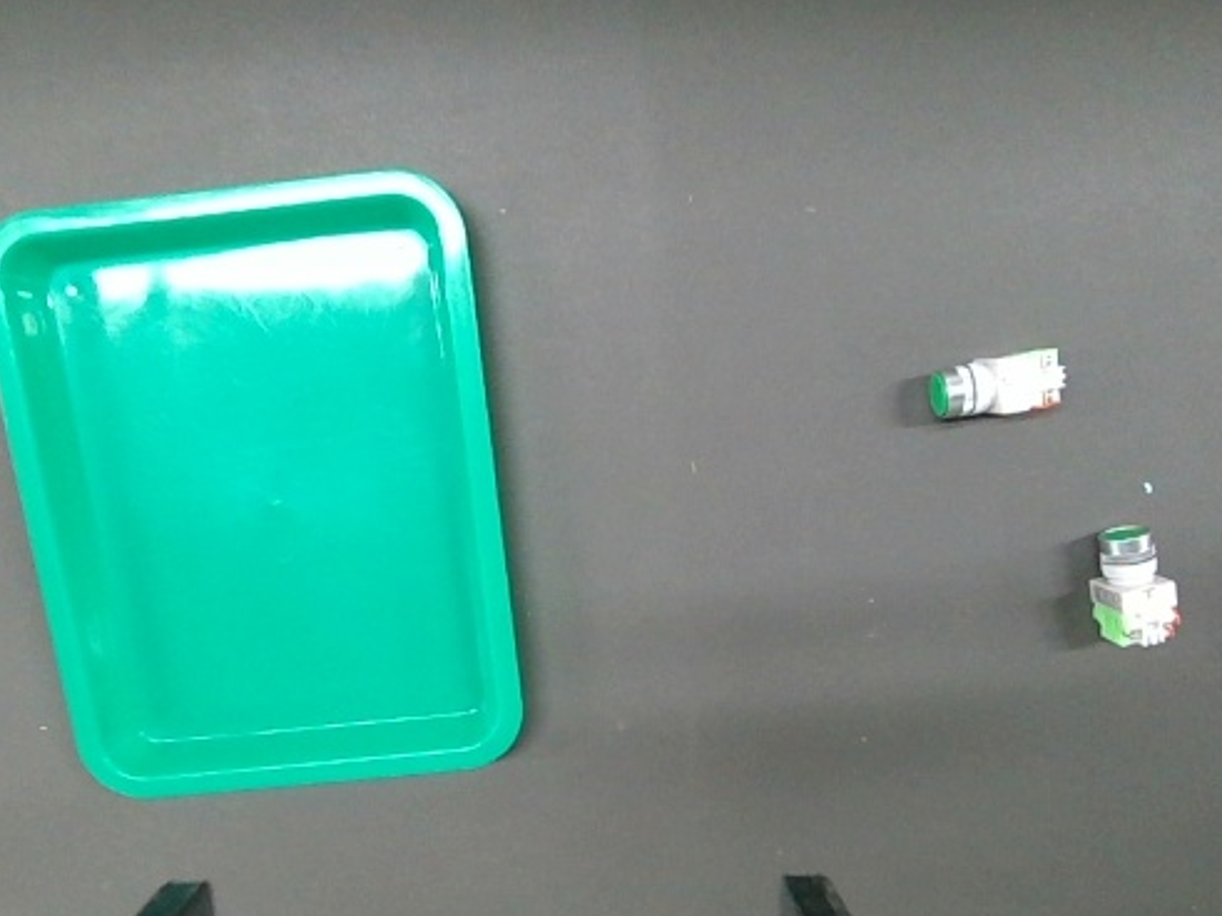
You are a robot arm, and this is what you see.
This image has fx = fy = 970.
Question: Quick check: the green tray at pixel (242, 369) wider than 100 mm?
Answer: Yes

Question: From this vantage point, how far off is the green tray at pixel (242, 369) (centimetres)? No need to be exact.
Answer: About 54 cm

